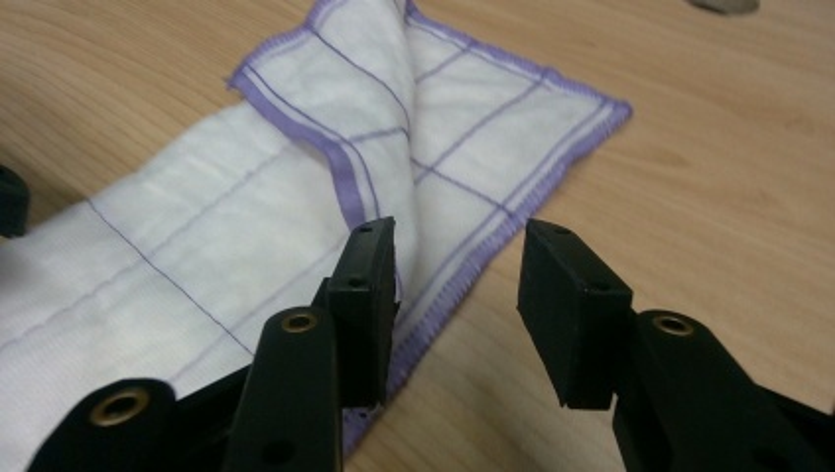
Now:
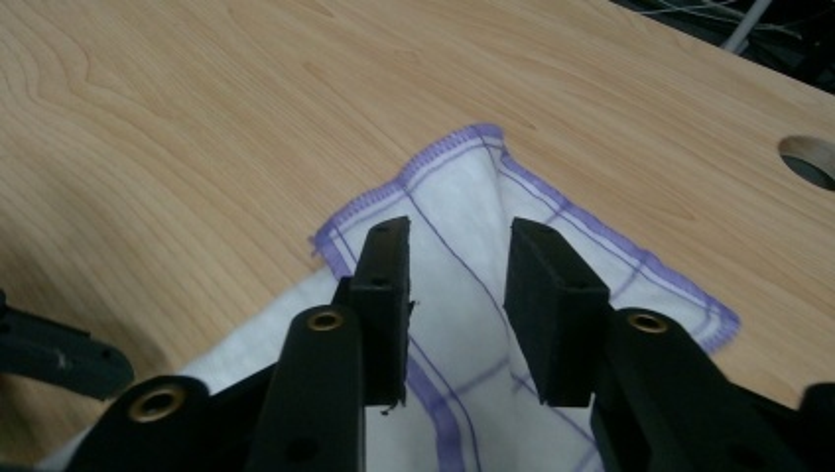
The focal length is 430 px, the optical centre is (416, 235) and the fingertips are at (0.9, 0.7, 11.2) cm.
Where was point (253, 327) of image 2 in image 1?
[173, 153]
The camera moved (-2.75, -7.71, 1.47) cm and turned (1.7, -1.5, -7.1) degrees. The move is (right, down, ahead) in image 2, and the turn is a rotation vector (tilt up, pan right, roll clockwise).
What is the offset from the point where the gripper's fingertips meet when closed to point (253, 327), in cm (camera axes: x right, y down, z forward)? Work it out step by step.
Same point in image 1: (173, 153)
Lens distortion: small
With the camera's turn undone = (173, 153) rotated by (-1.7, 1.5, 7.1) degrees = (200, 139)
Shift in y = 139 - 327 = -188 px
Pixels from centre = 139 - 235 = -96 px
Depth = (focal length * move down - pixels from centre * move ahead) / shift = (430 * (-7.71) - (-96) * 1.47) / (-188) = (-3315.3 - (-141.12)) / (-188) = -3174.18 / (-188) = 16.9 cm
Right of the camera = (x - centre x) * depth / focal length = (253 - 416) * 16.9 / 430 = -6.4 cm
Down from the camera = (y - centre y) * depth / focal length = (327 - 235) * 16.9 / 430 = 3.6 cm
From the fingertips = (right, down, depth) - fingertips = (-6.4, 3.6, 16.9) - (0.9, 0.7, 11.2) = (-7.3, 2.9, 5.7) cm
If I closed now, would that point be between the fingertips? no
